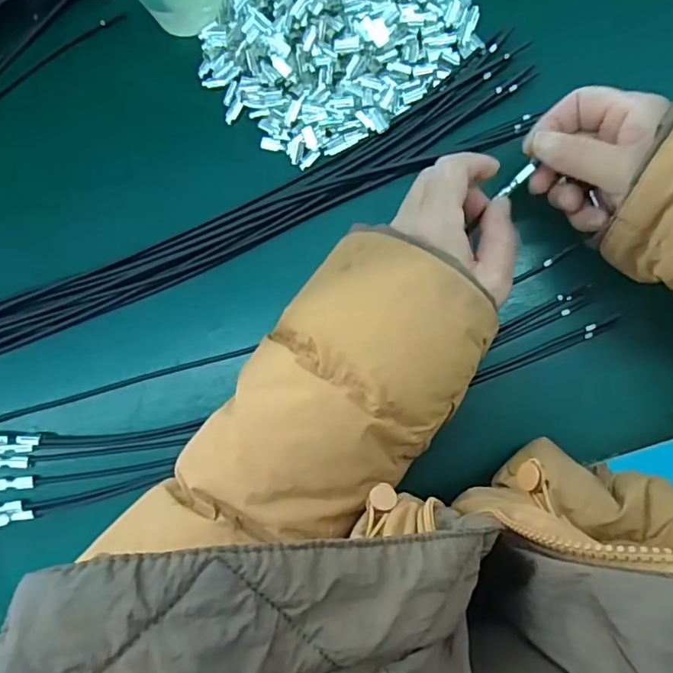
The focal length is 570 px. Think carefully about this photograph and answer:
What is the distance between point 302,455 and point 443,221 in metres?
0.143

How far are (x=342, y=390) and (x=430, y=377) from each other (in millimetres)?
46

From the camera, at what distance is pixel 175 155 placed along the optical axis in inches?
17.31

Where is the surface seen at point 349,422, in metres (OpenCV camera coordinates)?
(0.006, 0.042, 0.281)

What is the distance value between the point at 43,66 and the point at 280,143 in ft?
0.671

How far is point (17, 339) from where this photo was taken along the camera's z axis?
430mm

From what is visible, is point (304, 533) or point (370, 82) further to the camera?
point (370, 82)

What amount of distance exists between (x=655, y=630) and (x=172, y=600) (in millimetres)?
138

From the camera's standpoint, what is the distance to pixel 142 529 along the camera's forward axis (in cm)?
29.1

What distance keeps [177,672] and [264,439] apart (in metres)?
0.158

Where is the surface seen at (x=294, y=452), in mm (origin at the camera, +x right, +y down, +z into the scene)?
(-20, 56, 279)

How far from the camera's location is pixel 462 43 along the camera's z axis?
0.394 meters

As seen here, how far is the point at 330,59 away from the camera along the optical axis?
0.395 m

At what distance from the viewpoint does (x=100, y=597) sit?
0.130 metres

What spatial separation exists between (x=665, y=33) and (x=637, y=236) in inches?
9.36

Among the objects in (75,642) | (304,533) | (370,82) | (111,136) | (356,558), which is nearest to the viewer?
(75,642)

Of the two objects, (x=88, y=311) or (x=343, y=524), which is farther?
(x=88, y=311)

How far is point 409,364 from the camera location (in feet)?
0.934

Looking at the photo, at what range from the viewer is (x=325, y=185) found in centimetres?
40.5

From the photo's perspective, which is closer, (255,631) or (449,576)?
(255,631)

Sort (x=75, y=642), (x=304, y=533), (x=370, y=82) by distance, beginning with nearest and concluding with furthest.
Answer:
1. (x=75, y=642)
2. (x=304, y=533)
3. (x=370, y=82)

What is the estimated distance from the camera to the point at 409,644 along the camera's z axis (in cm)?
16.2

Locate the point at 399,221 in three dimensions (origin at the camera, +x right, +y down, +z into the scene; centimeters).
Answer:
(3.6, -6.6, 32.4)
